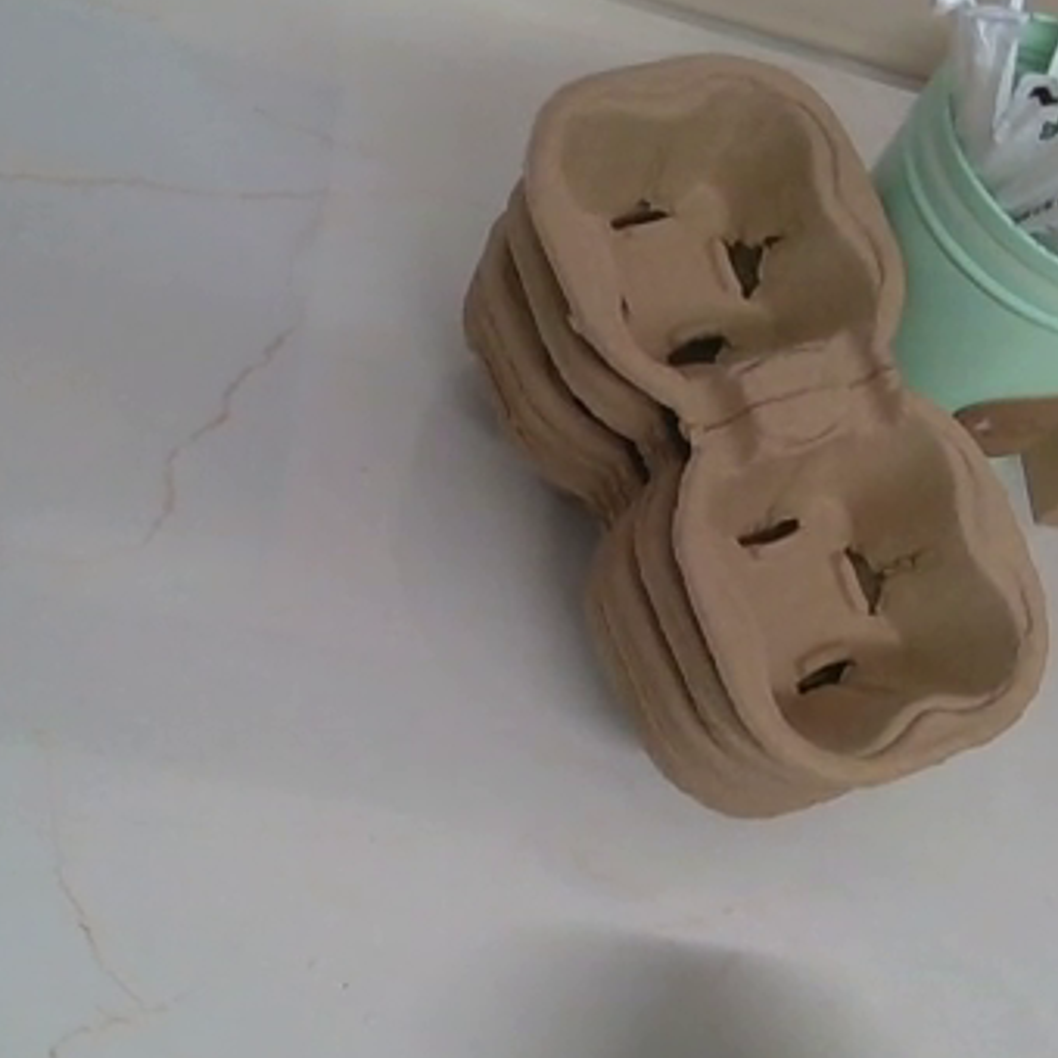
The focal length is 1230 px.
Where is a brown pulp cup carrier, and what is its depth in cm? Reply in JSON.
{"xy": [810, 599], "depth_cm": 37.3}
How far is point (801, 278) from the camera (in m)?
0.38
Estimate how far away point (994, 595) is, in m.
0.35
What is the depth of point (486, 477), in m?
0.44
